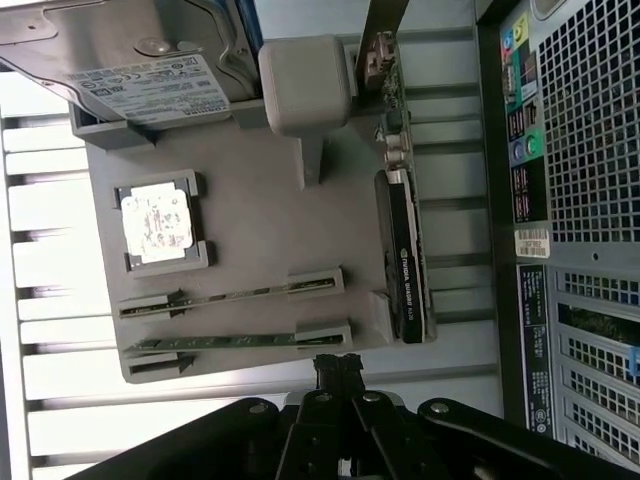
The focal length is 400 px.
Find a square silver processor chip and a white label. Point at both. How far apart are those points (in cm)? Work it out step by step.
Square silver processor chip: at (156, 215), depth ≈ 25.3 cm
White label: at (532, 240), depth ≈ 23.9 cm
Difference across the image ≈ 23.6 cm
Depth difference = 25.3 - 23.9 = 1.4 cm
Total distance = √(difference across the image² + depth difference²) = √(23.6² + 1.4²) = 23.6 cm
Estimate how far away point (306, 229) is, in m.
0.267
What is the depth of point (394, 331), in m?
0.232
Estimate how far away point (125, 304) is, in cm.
24.6
